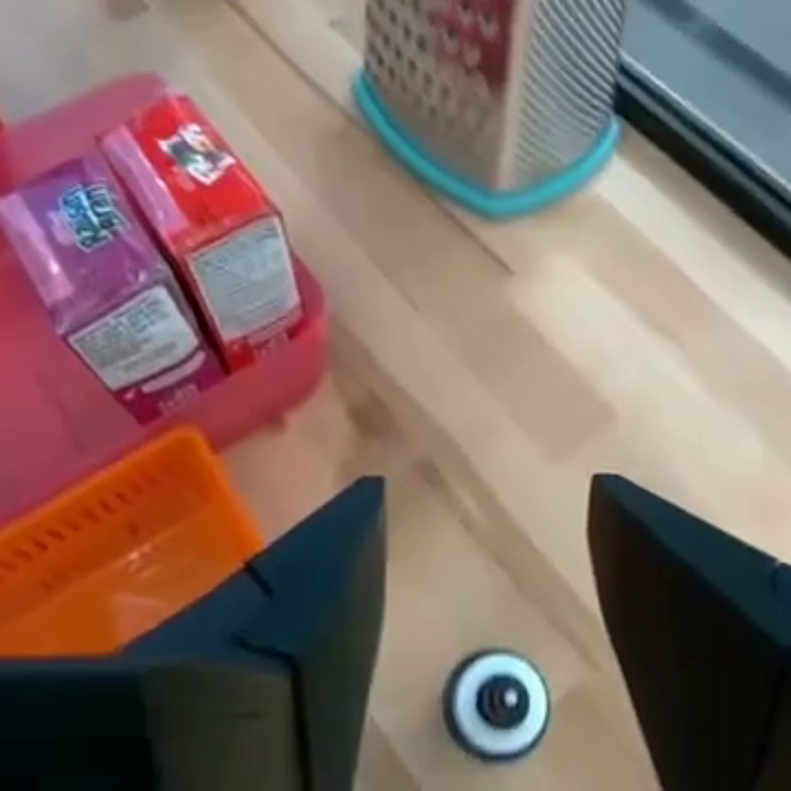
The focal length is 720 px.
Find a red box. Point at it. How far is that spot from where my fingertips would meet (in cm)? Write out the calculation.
Where the fingertips would meet: at (505, 514), depth ~ 10.9 cm
Red box: at (198, 194), depth ~ 25.4 cm
Forward = object depth - fingertip depth = 25.4 - 10.9 = 14.5 cm
Right of the fingertips ~ -9.5 cm
Down from the fingertips ~ -8.9 cm
Straight-line distance = sqrt(forward**2 + right**2 + down**2) = sqrt(14.5**2 + (-9.5)**2 + (-8.9)**2) = 19.5 cm
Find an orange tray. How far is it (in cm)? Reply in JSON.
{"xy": [95, 567], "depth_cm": 31.4}
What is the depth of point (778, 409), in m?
0.356
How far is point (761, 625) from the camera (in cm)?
6.3
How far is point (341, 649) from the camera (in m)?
0.076
